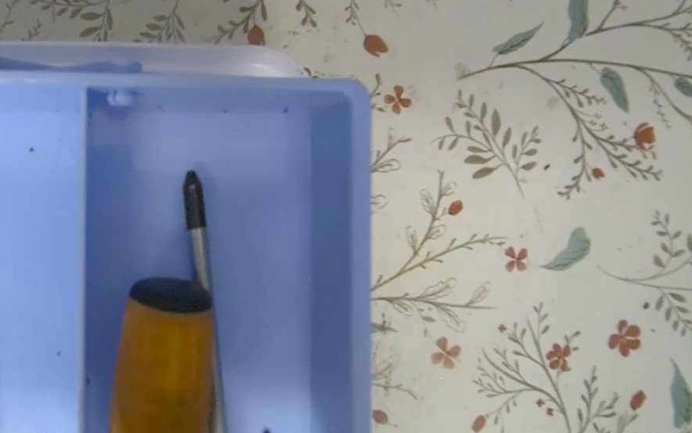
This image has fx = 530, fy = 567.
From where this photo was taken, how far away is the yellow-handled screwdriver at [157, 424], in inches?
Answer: 4.1 in
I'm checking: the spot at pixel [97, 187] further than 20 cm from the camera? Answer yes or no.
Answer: no
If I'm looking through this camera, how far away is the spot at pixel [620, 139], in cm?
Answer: 32.0 cm
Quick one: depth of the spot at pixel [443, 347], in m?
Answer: 0.288 m
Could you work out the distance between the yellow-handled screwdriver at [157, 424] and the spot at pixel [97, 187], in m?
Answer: 0.051 m
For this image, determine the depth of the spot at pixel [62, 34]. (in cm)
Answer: 20.1 cm
